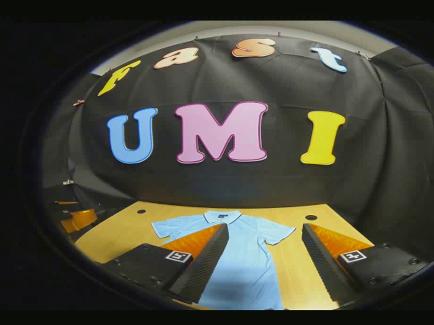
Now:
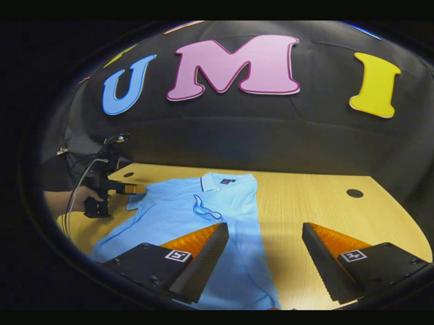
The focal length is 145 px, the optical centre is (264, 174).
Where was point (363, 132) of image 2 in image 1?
[314, 175]
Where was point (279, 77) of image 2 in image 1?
[253, 147]
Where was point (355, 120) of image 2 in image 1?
[307, 168]
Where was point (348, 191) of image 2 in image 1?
[306, 216]
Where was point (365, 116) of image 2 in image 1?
[313, 165]
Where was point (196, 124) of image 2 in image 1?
[199, 178]
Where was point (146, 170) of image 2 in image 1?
[155, 208]
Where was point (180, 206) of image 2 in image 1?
hidden
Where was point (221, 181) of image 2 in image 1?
[218, 216]
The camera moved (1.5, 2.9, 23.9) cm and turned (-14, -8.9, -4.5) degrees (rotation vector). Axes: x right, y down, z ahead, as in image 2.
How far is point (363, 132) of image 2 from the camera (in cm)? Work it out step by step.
Same point in image 1: (314, 175)
Lens distortion: too large to triangulate
Depth ~ 36.6 cm
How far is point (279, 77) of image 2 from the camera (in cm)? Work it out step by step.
Same point in image 1: (253, 147)
Lens distortion: too large to triangulate
Depth ~ 27.5 cm
